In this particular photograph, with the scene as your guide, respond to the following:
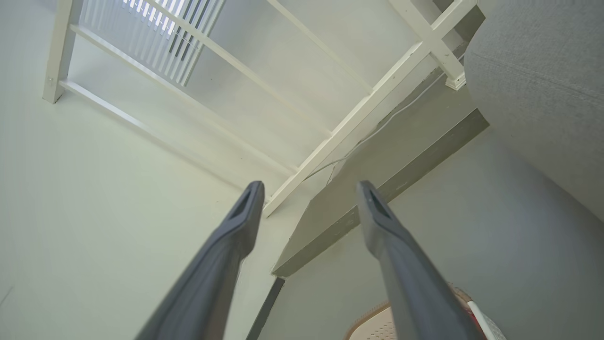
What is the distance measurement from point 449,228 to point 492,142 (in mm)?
238

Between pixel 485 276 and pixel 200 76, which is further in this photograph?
pixel 200 76

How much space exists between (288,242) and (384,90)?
0.720 meters

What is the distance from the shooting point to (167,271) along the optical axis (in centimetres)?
81.3

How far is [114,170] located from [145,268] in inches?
14.00

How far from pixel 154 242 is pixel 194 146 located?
37.0 centimetres

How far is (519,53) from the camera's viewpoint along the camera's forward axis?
249 millimetres

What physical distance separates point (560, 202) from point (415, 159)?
0.311m

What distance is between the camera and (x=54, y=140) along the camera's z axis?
2.275ft

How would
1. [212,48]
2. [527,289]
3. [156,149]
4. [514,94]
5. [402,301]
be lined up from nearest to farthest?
[402,301], [514,94], [527,289], [212,48], [156,149]

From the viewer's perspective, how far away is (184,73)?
0.822 m

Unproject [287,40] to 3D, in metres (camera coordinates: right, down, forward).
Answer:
(-0.052, -0.466, 0.829)

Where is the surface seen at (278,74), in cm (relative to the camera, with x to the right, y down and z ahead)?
(-9.1, -36.8, 89.7)

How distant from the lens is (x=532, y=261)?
0.375 meters

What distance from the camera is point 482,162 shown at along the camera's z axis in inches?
21.54

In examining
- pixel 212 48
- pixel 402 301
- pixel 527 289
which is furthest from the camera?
pixel 212 48

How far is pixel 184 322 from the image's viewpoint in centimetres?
5.1

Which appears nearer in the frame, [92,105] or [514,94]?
[514,94]

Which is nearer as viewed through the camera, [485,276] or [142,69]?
[485,276]

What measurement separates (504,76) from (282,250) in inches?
36.71

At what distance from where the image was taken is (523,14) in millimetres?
253

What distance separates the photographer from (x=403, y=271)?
6.7cm

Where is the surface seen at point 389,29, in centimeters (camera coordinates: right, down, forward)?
(31.0, -49.7, 80.6)
